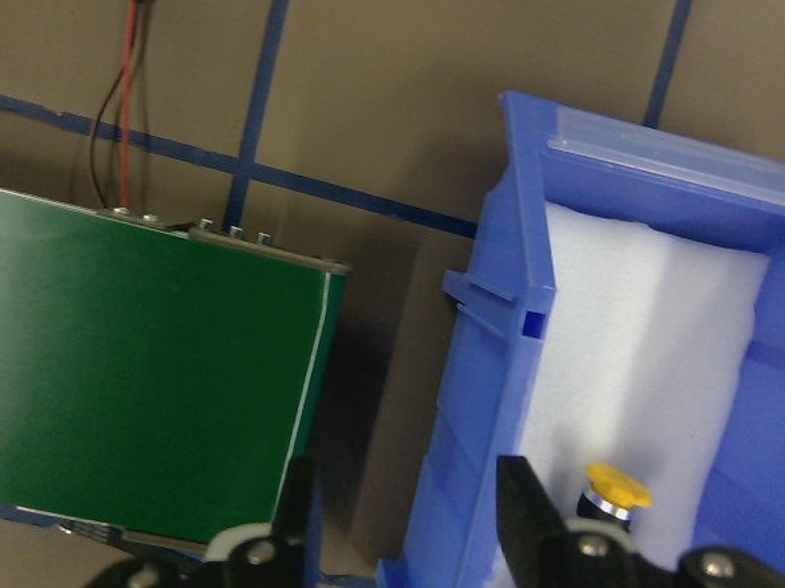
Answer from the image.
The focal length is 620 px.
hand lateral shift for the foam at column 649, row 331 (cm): right by 16
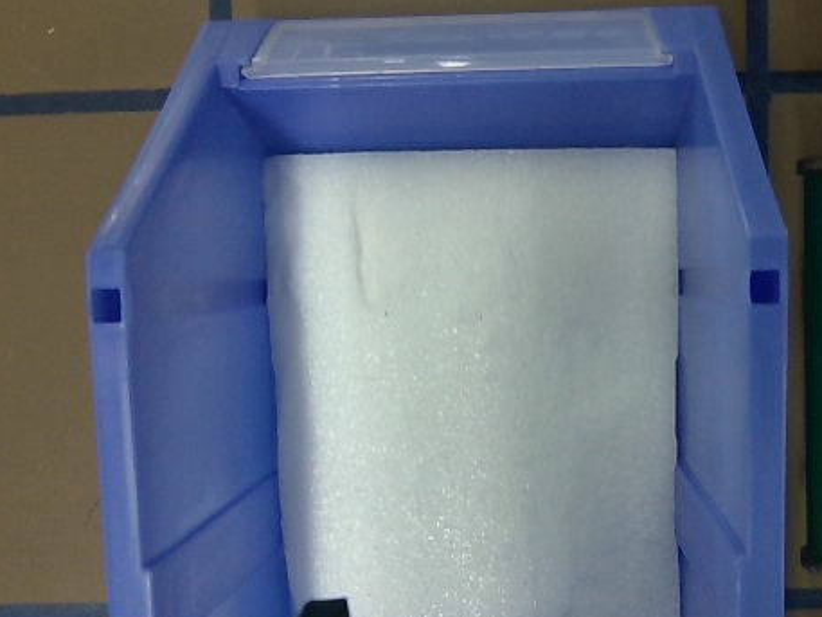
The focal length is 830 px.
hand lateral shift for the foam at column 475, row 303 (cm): left by 4
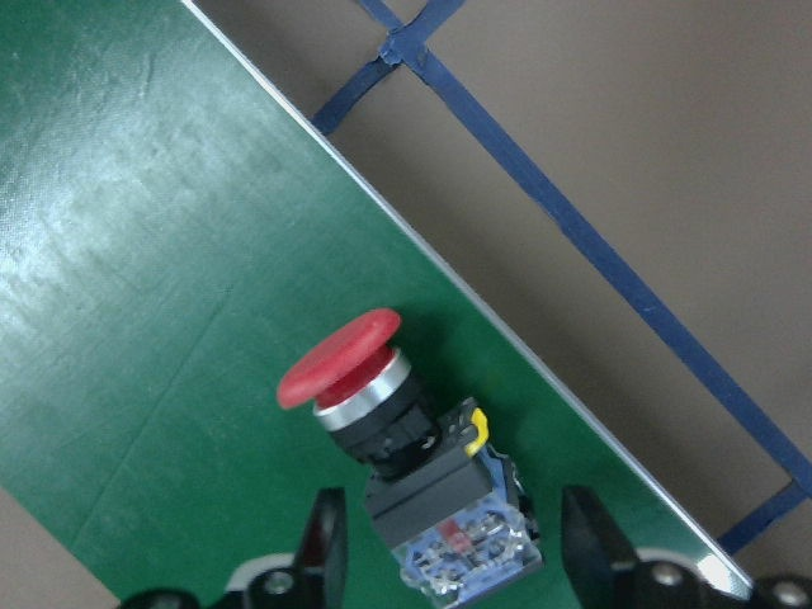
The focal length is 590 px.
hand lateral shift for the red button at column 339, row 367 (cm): left by 3
